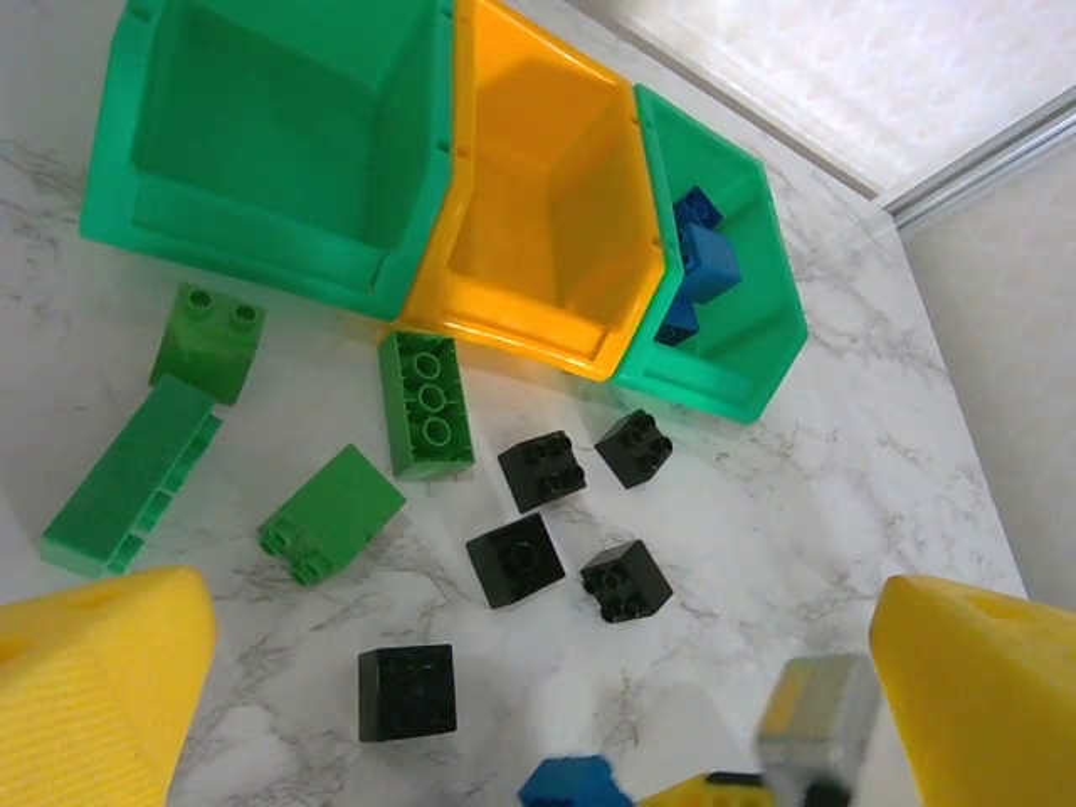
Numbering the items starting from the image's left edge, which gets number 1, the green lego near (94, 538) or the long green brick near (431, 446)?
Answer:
the green lego
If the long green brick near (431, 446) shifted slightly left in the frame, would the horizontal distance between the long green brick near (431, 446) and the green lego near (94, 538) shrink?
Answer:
yes
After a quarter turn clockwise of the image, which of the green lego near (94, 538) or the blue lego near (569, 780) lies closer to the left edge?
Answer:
the blue lego
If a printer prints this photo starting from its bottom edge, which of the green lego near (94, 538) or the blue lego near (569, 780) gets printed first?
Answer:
the blue lego
